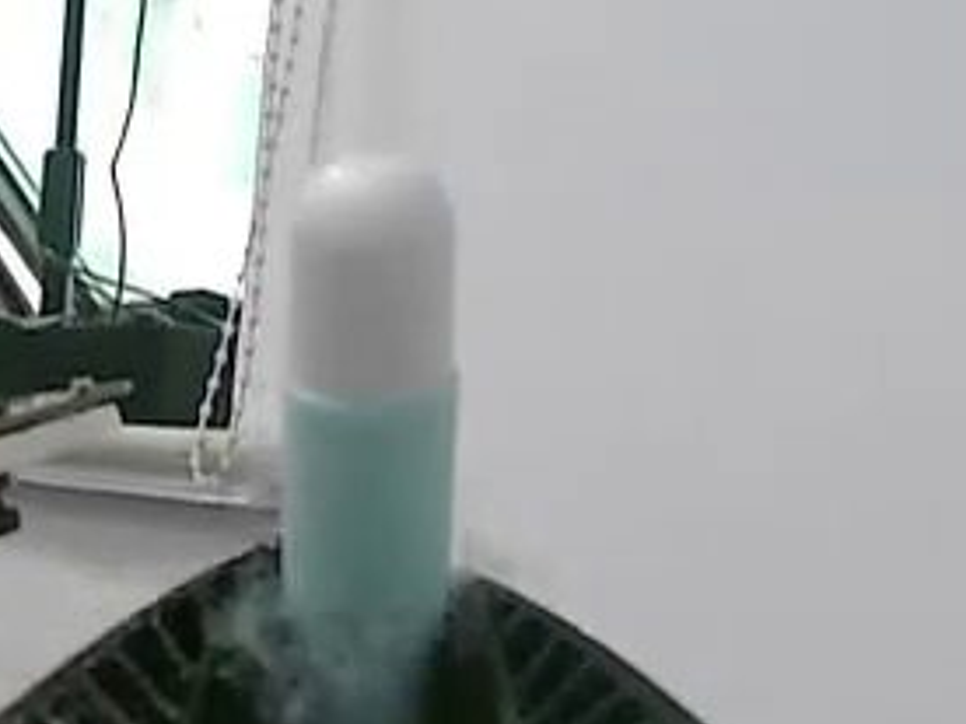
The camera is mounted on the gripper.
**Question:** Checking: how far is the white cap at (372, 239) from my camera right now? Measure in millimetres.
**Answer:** 115 mm.

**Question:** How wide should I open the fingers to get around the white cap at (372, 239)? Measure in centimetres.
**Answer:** 1.2 cm.

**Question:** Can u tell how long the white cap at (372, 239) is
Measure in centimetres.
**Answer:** 1.8 cm.

